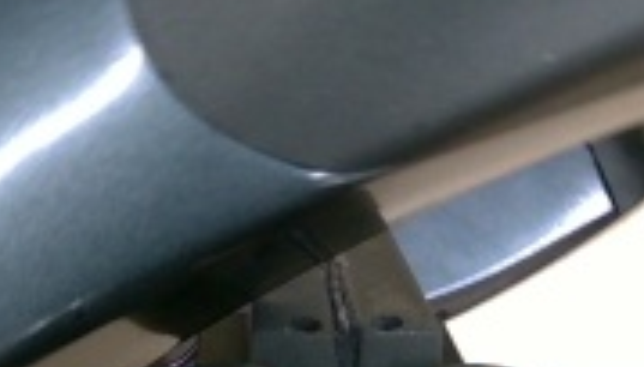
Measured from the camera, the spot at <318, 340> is 8.4 centimetres away.
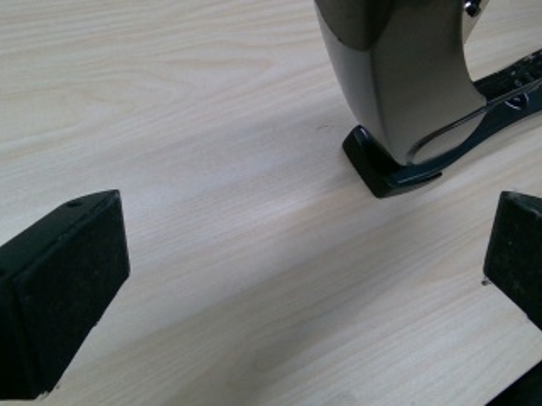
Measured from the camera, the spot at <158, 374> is 16.3 centimetres away.
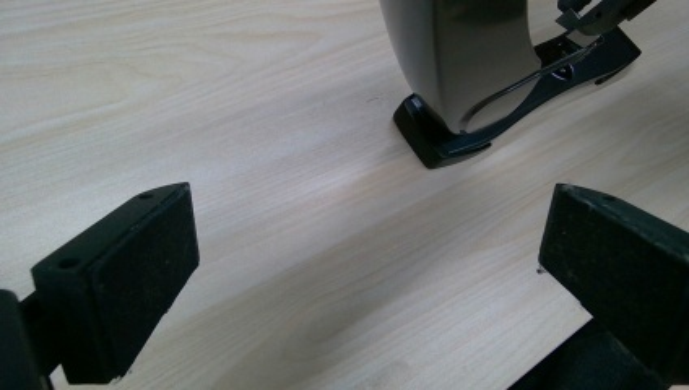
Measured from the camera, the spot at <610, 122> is 26.8 centimetres away.
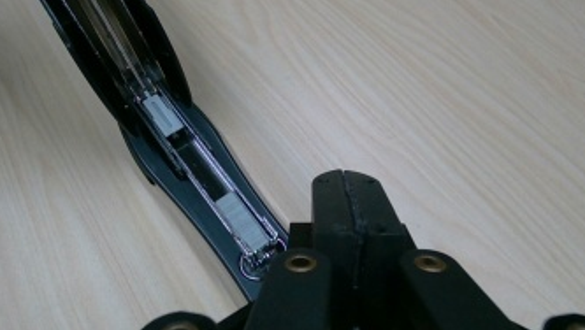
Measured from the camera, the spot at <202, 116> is 25.6 centimetres away.
